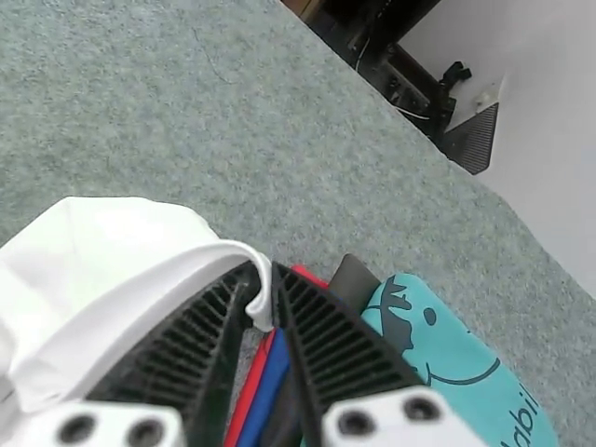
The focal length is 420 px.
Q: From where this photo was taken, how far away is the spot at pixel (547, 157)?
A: About 950 mm.
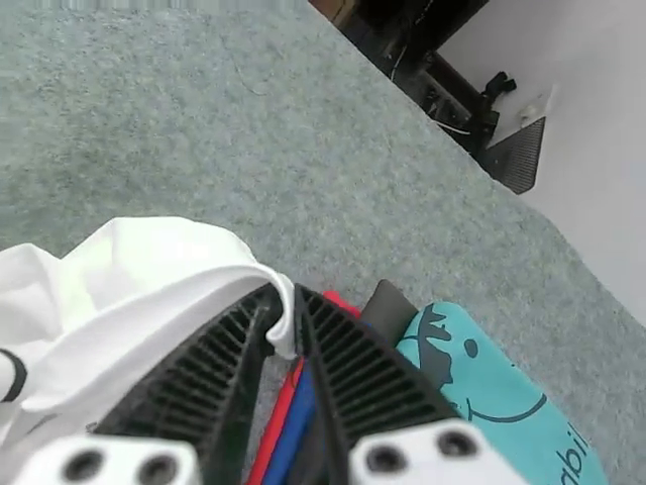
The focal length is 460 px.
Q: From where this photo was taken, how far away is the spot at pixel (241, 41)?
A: About 324 mm.
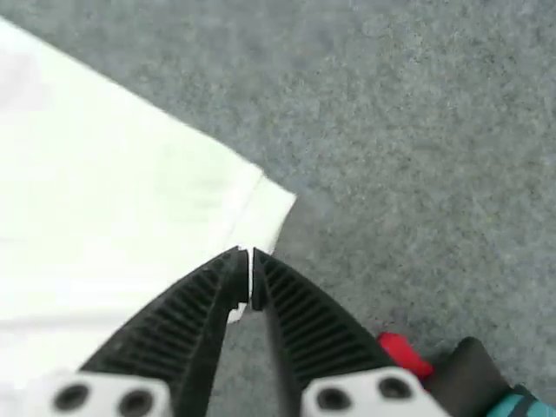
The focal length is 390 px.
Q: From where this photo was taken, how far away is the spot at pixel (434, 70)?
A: About 195 mm.
